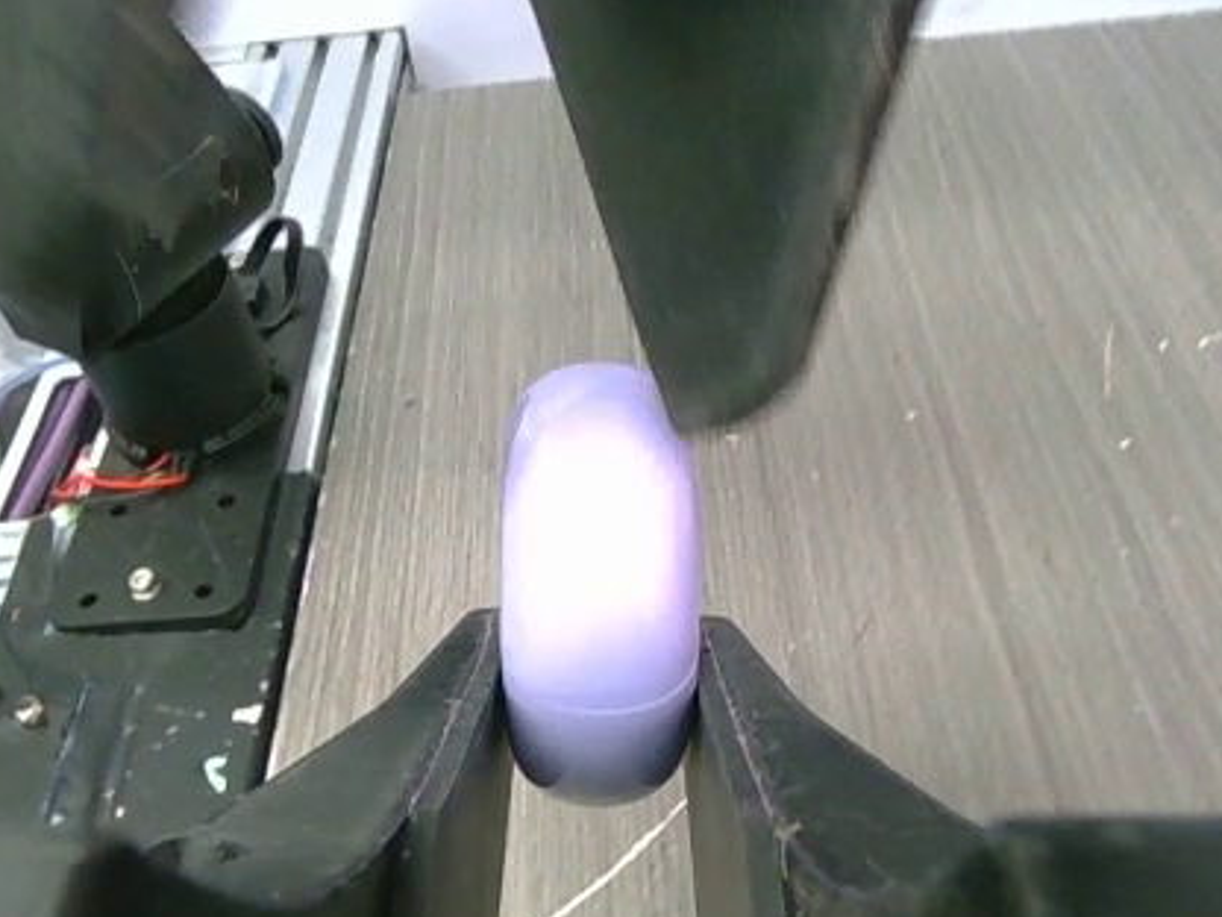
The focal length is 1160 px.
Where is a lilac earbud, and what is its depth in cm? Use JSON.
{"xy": [603, 568], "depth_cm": 11.4}
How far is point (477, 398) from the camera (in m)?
0.45
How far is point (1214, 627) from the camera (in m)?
0.35
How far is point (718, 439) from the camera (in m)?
0.42
